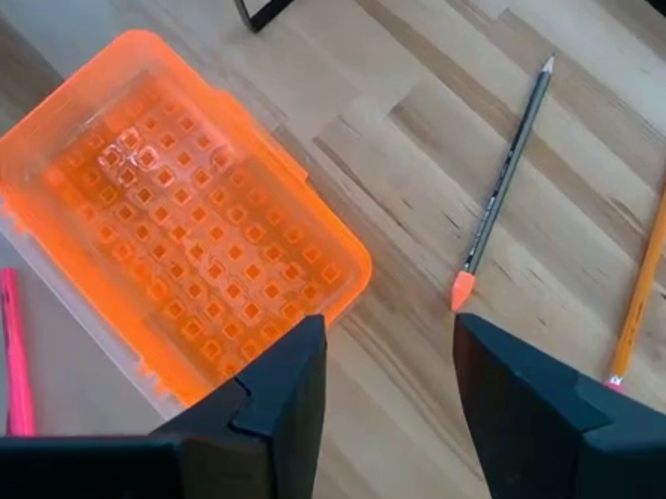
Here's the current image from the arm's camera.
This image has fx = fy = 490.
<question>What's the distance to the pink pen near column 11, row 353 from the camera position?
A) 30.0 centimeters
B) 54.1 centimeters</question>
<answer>A) 30.0 centimeters</answer>
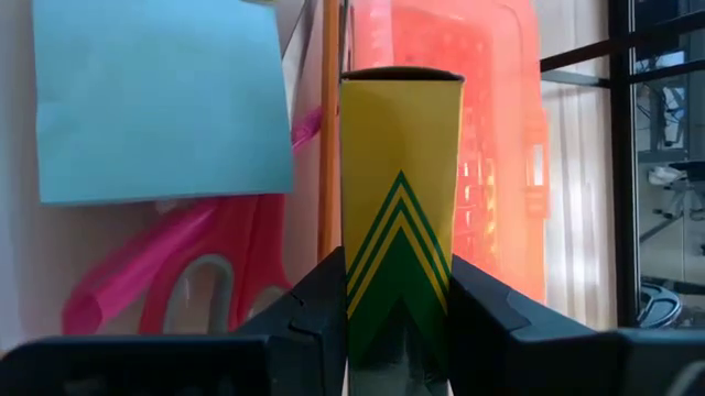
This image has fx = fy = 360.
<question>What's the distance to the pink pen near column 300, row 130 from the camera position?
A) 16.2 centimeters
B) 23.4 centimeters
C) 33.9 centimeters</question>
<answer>A) 16.2 centimeters</answer>
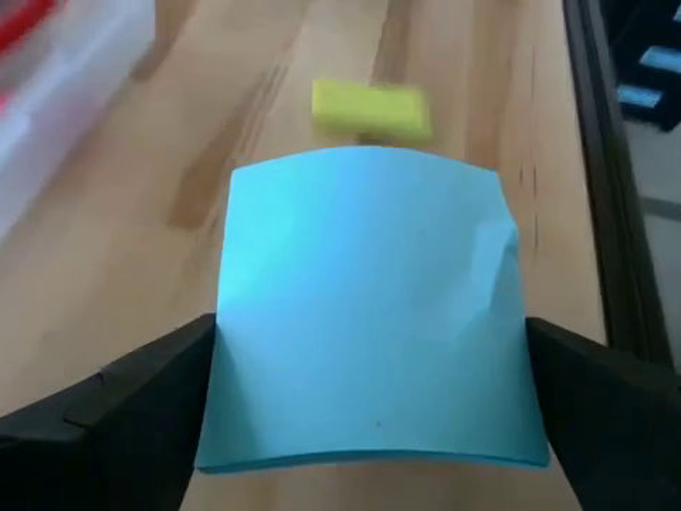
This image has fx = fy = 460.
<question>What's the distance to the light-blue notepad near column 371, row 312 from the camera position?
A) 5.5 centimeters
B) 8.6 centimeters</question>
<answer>B) 8.6 centimeters</answer>
